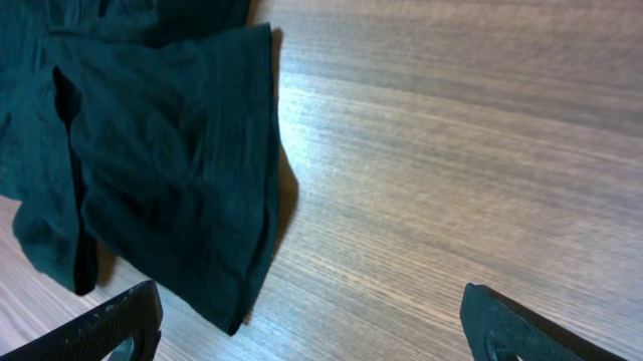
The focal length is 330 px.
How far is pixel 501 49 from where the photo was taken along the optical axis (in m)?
0.212

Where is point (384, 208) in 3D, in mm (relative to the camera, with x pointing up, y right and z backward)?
(-21, 48, -240)

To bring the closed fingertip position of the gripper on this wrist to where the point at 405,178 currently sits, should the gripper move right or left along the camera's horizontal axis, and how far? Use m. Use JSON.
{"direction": "right", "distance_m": 0.063}

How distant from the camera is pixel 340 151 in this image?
256mm

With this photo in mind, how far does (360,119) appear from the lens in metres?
0.250

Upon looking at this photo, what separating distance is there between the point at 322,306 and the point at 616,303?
185 mm

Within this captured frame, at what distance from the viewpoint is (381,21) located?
245 mm

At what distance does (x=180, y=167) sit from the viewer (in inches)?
12.24

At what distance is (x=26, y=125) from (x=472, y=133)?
511 millimetres

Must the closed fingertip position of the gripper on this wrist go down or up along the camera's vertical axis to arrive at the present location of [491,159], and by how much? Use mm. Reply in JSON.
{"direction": "up", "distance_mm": 48}

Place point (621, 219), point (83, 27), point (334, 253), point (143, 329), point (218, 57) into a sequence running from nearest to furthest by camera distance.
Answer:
1. point (143, 329)
2. point (621, 219)
3. point (334, 253)
4. point (218, 57)
5. point (83, 27)

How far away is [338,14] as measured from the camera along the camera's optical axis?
0.260 metres

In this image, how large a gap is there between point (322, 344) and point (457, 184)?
0.161 m

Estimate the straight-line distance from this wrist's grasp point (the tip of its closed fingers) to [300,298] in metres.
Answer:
0.182

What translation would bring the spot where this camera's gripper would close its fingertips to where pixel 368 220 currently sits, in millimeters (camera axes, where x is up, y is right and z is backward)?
(4, 37, -150)

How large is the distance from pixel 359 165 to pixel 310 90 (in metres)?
0.075

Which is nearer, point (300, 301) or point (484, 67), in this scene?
point (484, 67)

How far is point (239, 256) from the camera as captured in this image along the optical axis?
0.289 metres

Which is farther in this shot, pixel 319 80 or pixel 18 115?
pixel 18 115

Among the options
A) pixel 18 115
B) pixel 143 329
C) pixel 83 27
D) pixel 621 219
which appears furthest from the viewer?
pixel 18 115

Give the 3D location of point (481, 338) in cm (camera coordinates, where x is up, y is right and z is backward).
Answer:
(-4.2, 4.3, -8.5)

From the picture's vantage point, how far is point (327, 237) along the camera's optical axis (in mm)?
258

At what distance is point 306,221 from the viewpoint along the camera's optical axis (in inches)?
10.43

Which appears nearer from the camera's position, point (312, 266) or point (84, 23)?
point (312, 266)

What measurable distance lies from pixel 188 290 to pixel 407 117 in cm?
25.2

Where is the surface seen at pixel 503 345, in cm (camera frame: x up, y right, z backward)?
(-4.0, 4.5, -7.8)
